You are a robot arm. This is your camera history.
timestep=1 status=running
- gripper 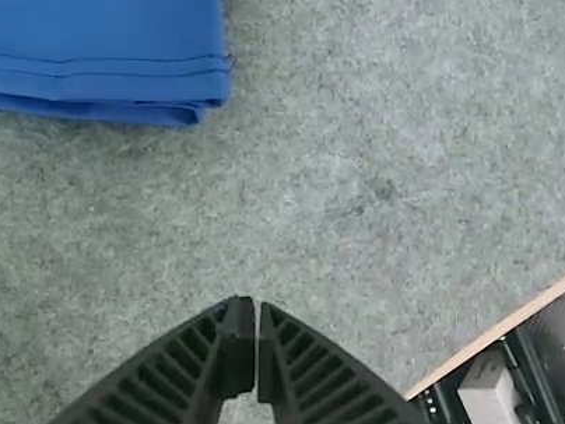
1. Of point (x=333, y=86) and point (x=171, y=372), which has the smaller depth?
point (x=171, y=372)
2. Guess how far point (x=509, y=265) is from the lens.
36.8 cm
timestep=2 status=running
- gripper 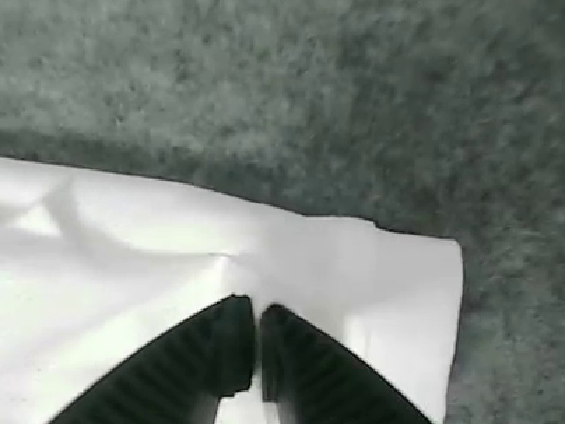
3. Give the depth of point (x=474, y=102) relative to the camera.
14.0 cm
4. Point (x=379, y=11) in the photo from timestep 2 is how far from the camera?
13.5 cm
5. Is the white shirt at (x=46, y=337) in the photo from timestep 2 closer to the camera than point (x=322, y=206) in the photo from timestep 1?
yes
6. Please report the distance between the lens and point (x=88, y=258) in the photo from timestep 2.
13.8 cm
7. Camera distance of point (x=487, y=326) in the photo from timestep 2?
15.6 cm
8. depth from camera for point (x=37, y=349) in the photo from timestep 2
14.2 cm
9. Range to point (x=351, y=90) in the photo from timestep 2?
14.0 cm
